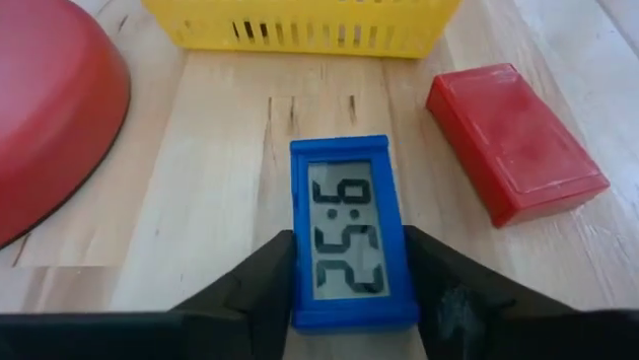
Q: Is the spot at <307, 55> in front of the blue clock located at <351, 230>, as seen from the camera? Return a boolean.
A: false
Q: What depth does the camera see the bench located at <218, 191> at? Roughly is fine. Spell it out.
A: twelve centimetres
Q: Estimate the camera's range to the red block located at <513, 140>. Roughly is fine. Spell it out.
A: eleven centimetres
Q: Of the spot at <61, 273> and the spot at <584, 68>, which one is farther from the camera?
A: the spot at <584, 68>
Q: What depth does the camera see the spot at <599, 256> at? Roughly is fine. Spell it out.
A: ten centimetres
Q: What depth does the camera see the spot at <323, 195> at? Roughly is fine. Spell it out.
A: eleven centimetres
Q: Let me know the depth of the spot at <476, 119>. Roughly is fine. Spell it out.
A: eleven centimetres
